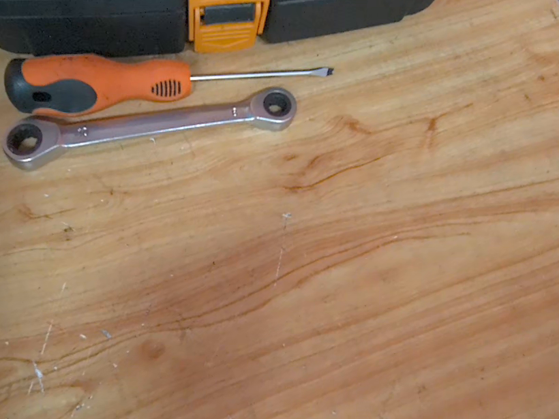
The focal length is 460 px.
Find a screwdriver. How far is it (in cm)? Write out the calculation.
Location: (97, 86)
Opposite edges: (5, 88), (330, 74)
Size in the image = sqrt((330 - 5)**2 + (88 - 74)**2) = 325 px
Real size ~ 15.7 cm
Distance = focal length * real size / size in the image = 460 * 15.7 / 325 = 22.2 cm
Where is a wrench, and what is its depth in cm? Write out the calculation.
Location: (147, 127)
Opposite edges: (2, 147), (295, 101)
Size in the image = sqrt((295 - 2)**2 + (147 - 101)**2) = 297 px
Real size ~ 14.0 cm
Distance = focal length * real size / size in the image = 460 * 14.0 / 297 = 21.7 cm
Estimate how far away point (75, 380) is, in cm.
18.9
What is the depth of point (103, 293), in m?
0.200
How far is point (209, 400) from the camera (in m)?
0.188
